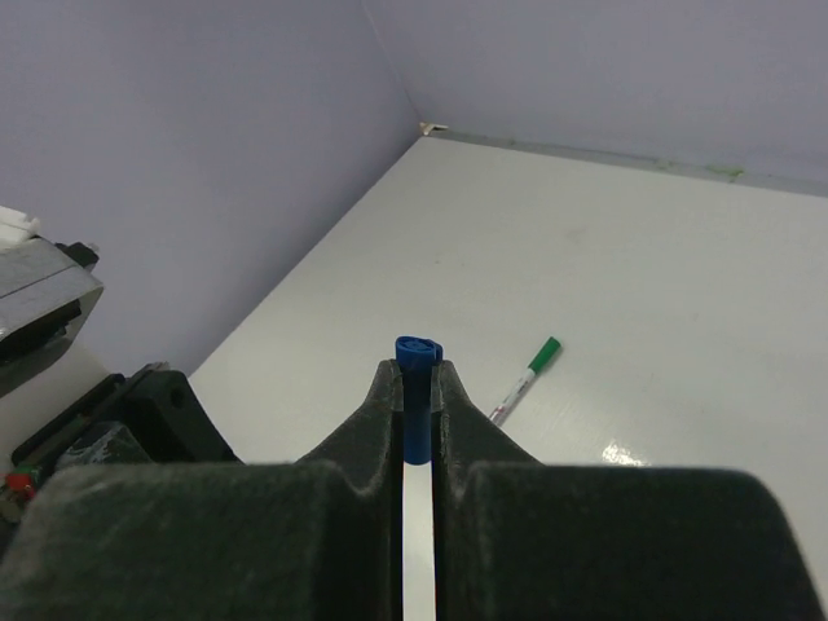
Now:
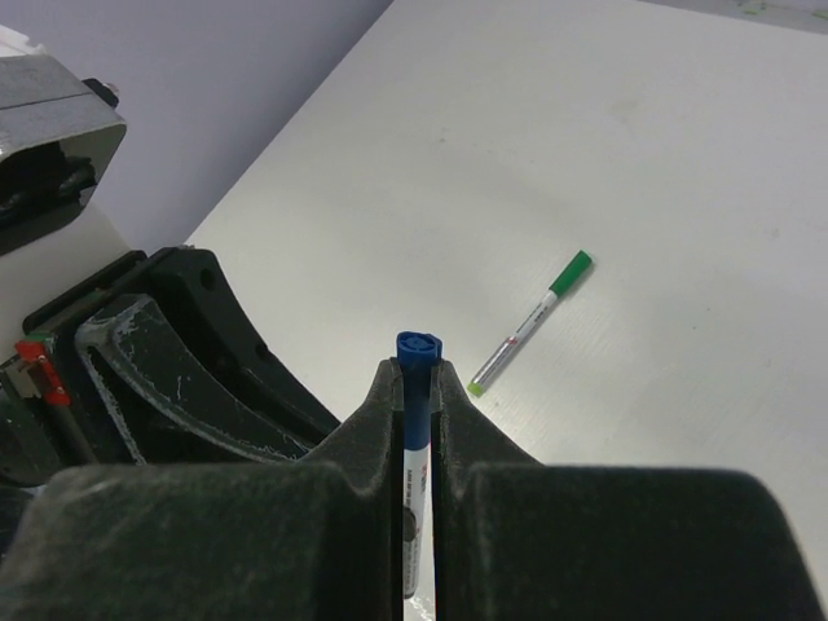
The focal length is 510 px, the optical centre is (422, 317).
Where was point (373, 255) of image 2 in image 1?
[381, 351]
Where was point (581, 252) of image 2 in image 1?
[551, 338]
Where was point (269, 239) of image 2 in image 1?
[291, 343]
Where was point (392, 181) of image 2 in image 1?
[397, 293]
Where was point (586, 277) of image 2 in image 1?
[557, 357]
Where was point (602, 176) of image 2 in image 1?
[564, 282]
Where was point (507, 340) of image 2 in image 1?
[497, 409]
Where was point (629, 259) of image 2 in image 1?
[589, 342]
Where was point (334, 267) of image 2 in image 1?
[348, 362]
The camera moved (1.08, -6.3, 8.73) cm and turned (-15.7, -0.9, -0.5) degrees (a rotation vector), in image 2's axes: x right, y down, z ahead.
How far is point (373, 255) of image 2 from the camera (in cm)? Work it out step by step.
In image 1: (381, 351)
Lens distortion: small
Without the rotation = (381, 351) rotated by (15.7, 0.9, 0.5) degrees = (389, 209)
Parallax in y = 209 - 255 = -46 px
Pixels from centre = 209 - 317 = -108 px
Depth = (focal length * move down - pixels from centre * move ahead) / parallax = (510 * (-6.3) - (-108) * 8.73) / (-46) = (-3213 - (-942.84)) / (-46) = -2270.16 / (-46) = 49.4 cm
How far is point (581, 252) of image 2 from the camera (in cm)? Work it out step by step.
In image 1: (551, 338)
Lens distortion: small
Without the rotation = (551, 338) rotated by (15.7, 0.9, 0.5) degrees = (564, 197)
Parallax in y = 197 - 252 = -55 px
Pixels from centre = 197 - 317 = -120 px
Depth = (focal length * move down - pixels from centre * move ahead) / parallax = (510 * (-6.3) - (-120) * 8.73) / (-55) = (-3213 - (-1047.6)) / (-55) = -2165.4 / (-55) = 39.4 cm
